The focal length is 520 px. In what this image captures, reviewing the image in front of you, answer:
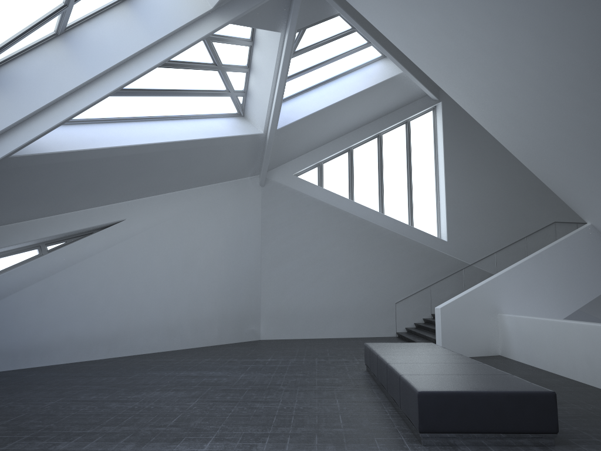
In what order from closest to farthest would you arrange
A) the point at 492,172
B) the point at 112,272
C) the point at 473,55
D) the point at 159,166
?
the point at 473,55
the point at 112,272
the point at 159,166
the point at 492,172

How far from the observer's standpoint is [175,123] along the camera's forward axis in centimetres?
1510

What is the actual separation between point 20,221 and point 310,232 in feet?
33.5

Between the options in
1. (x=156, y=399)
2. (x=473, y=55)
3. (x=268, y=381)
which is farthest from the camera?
(x=473, y=55)

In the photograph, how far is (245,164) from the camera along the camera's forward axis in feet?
59.0

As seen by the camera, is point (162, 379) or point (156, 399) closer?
point (156, 399)

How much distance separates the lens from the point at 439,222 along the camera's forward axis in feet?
70.7

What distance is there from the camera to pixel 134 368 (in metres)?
11.5

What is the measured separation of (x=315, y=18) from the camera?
14921mm

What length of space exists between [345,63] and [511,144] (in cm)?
715

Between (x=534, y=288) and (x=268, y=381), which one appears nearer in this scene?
(x=268, y=381)

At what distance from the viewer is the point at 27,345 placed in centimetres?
1159

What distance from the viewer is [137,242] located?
14.3m

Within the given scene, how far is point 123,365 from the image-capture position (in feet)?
39.2

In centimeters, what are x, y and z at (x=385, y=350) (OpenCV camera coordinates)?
(159, 234, 975)

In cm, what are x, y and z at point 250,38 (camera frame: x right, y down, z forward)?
(-147, -553, 1539)

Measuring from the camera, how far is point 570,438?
585cm

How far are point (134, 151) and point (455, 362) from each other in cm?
936

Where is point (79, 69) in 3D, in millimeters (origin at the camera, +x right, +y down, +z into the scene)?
(-4459, -3145, 10503)

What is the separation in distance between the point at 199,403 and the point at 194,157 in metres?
9.14

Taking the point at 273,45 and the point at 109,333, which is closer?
the point at 109,333

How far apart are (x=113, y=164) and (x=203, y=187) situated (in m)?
4.12

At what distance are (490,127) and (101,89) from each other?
999cm
